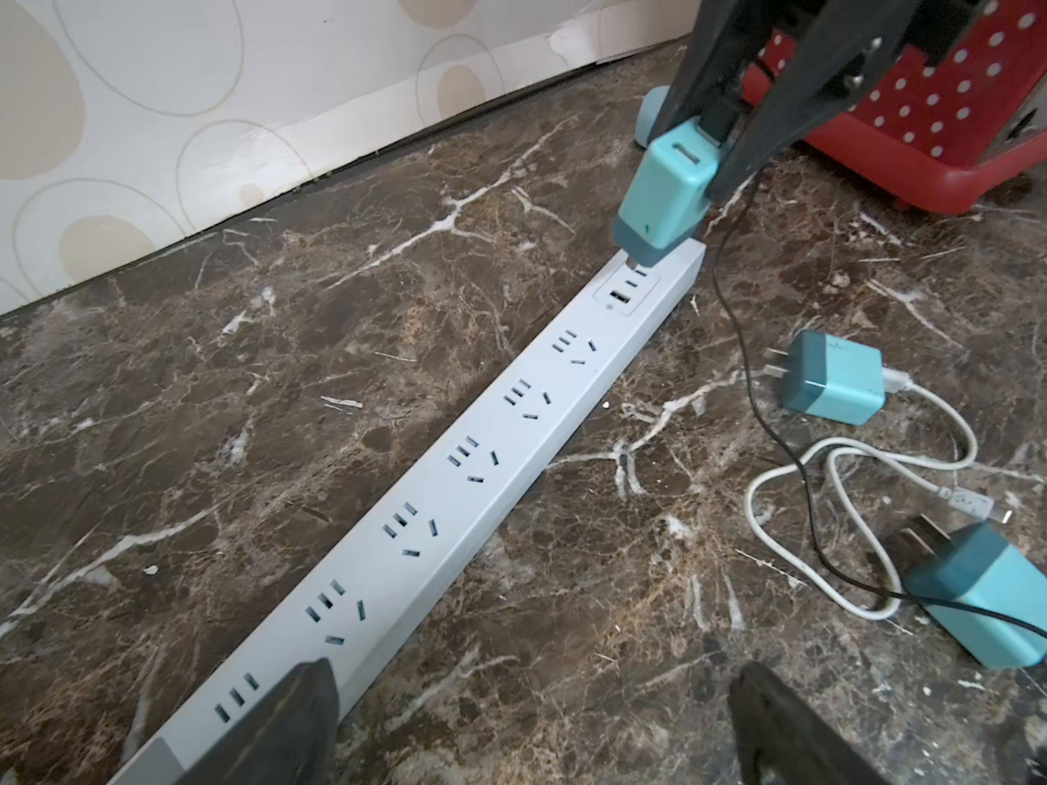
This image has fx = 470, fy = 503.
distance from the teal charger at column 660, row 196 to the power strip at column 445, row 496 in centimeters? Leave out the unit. 15.3
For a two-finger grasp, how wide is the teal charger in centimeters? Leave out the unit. 3.4
